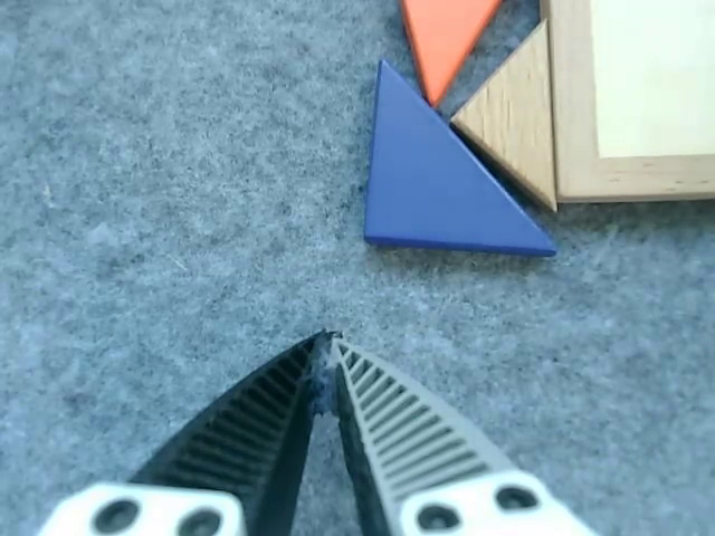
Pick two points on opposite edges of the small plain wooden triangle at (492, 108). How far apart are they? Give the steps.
True span ≈ 2.3 cm
Edge pixels: (456, 110), (552, 105)
Apparent span = √((552 - 456)² + (110 - 105)²) = 96 px
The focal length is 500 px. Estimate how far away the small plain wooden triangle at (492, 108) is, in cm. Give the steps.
Depth = focal length · true span / apparent span = 500 · 2.3 / 96 = 12.0 cm
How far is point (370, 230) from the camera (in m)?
0.120
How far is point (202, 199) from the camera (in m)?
0.135
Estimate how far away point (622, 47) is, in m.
0.122
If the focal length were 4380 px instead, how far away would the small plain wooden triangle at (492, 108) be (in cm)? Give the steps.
Depth = focal length · true span / apparent span = 4380 · 2.3 / 96 = 104.9 cm
